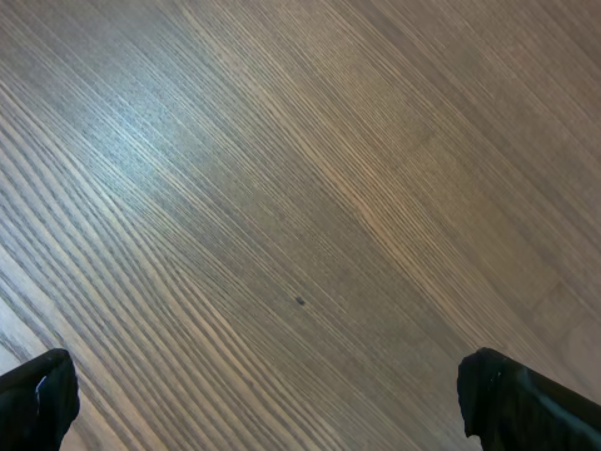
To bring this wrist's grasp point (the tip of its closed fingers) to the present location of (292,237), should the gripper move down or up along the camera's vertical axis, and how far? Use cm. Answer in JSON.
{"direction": "up", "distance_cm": 2.5}

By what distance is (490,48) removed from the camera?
364mm

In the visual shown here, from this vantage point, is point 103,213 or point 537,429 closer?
point 537,429

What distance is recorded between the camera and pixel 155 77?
28.4 cm

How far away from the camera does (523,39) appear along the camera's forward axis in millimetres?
375

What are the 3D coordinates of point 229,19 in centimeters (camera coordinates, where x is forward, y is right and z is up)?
(30.4, -5.4, 15.6)

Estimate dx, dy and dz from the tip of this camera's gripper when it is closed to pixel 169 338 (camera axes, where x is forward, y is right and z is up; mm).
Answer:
(172, -81, -42)

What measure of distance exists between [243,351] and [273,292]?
45 millimetres

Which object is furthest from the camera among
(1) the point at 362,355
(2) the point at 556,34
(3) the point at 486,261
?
(2) the point at 556,34

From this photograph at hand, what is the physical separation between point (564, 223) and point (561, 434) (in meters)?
0.348

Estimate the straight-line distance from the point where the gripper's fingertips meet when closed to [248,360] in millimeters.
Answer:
195

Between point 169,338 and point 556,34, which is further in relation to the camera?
point 556,34

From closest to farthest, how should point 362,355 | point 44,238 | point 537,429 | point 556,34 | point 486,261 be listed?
point 537,429 → point 44,238 → point 362,355 → point 486,261 → point 556,34

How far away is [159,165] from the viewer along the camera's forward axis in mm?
278

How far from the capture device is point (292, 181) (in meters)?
0.302

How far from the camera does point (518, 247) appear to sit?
34.7 centimetres

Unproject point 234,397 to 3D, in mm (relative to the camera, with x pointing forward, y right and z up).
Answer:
(274, -45, -117)

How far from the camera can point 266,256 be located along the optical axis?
0.952 feet

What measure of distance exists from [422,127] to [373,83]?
53 mm

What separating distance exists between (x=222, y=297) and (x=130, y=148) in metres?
0.121

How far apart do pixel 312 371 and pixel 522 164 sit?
24.9 centimetres

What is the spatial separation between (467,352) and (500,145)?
17.4 cm

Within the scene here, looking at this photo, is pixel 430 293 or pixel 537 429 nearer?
pixel 537 429

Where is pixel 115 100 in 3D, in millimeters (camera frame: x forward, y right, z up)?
(275, -129, 87)

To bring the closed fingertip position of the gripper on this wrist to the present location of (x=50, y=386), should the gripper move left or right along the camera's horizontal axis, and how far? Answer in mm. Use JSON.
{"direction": "left", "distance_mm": 45}

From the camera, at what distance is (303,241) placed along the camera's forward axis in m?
0.299

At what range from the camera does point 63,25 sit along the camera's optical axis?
27.1 centimetres
